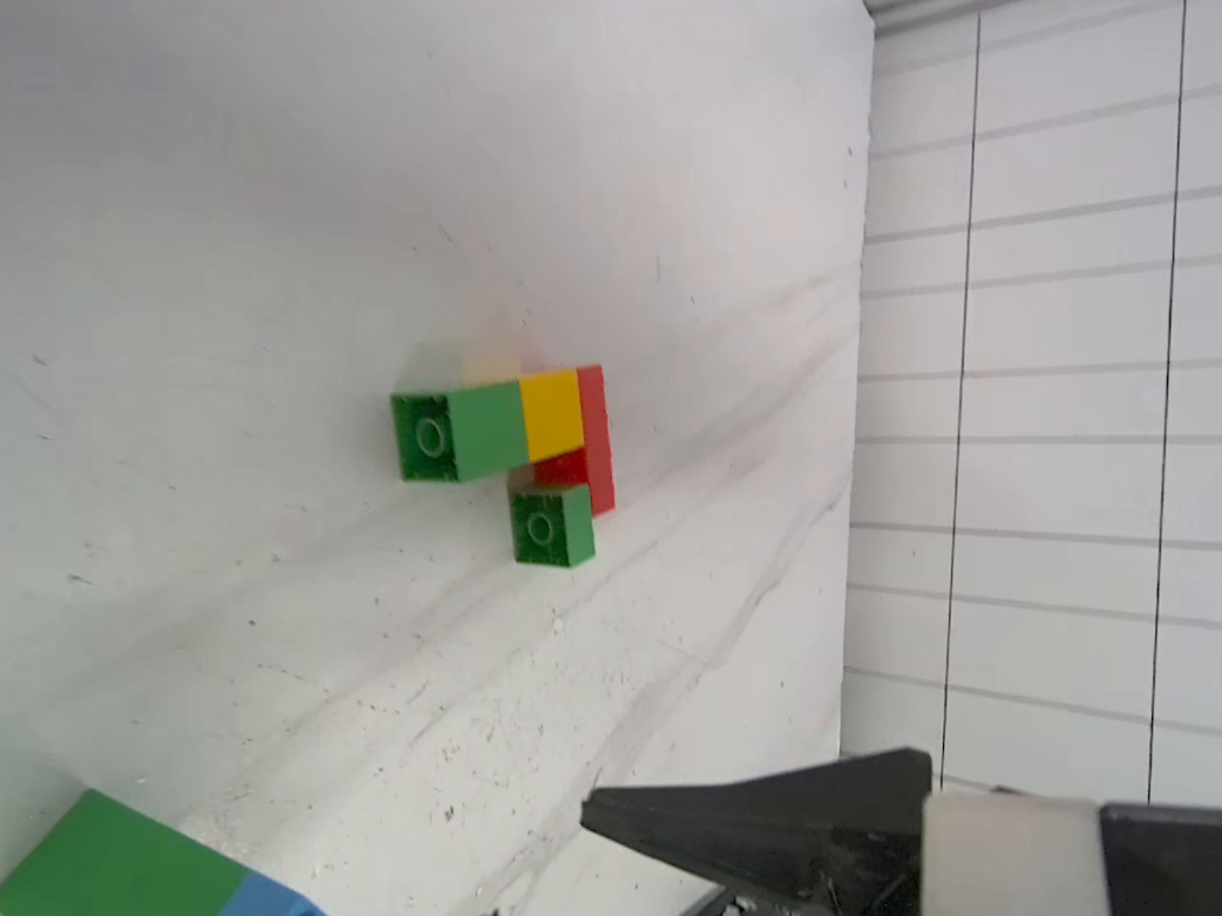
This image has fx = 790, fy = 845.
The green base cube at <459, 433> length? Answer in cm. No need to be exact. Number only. 5
